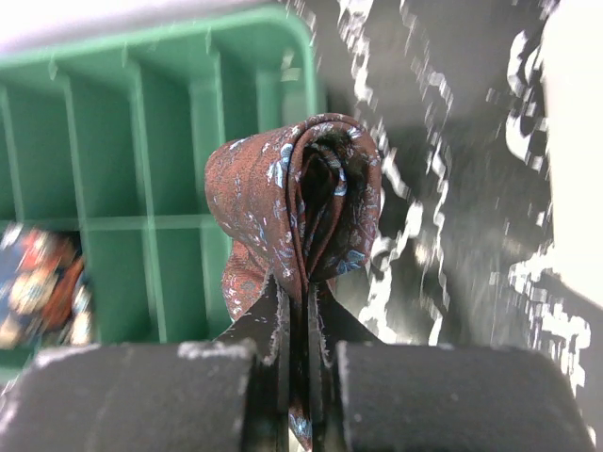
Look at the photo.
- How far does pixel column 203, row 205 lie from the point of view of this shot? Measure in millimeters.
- about 314 millimeters
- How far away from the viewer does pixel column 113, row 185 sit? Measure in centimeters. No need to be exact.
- about 30 centimeters
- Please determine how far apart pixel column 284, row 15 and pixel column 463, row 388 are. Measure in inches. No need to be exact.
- about 8 inches
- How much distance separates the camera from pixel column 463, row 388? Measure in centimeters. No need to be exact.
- about 3 centimeters
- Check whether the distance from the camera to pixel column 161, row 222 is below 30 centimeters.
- yep
